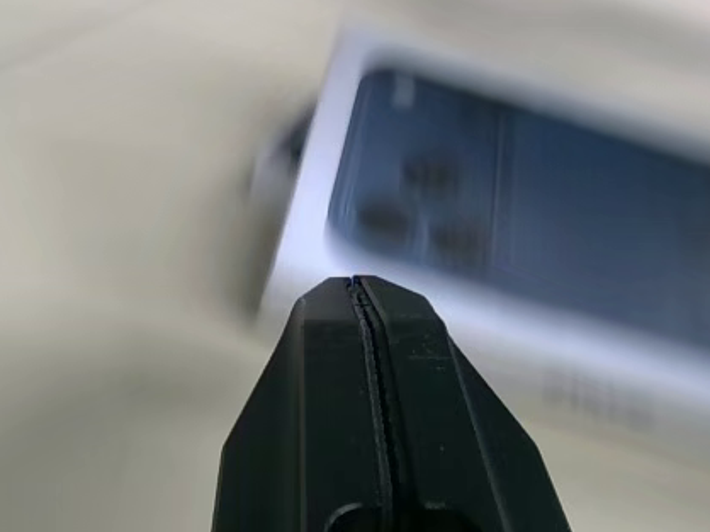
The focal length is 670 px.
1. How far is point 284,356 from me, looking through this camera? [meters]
0.074 meters
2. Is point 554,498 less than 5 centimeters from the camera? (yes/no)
no
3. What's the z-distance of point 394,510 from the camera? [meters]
0.059 meters
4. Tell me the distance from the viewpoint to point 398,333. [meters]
0.074 meters
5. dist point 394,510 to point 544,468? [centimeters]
1.6 centimeters
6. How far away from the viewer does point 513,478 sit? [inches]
2.5 inches
